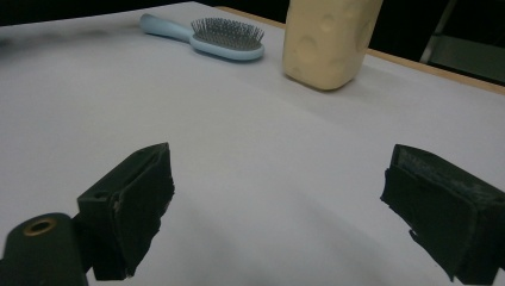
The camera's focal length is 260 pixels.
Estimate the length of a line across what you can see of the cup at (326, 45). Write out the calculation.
True size ≈ 9.7 cm
Opposite edges: (284, 45), (367, 45)
Apparent size = 367 − 284 = 83 px
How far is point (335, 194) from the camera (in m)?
0.189
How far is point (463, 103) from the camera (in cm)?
31.0
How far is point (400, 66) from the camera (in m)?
0.394
